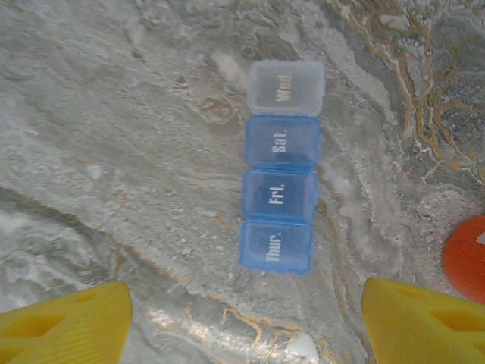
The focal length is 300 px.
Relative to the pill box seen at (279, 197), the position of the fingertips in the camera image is lower.
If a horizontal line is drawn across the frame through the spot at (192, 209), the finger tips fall below it.
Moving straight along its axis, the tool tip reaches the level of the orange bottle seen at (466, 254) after 5 centimetres.
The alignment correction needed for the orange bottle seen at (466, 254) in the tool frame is 11 centimetres to the right and 3 centimetres down.
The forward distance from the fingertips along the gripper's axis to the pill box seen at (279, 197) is 7 centimetres.
